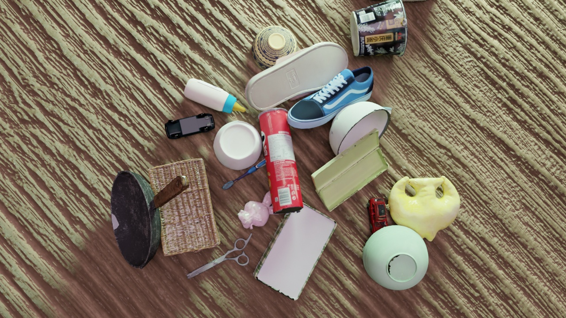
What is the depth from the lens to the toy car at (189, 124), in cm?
94.1
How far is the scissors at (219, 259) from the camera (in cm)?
92.5
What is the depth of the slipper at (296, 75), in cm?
95.1
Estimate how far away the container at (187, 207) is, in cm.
88.1
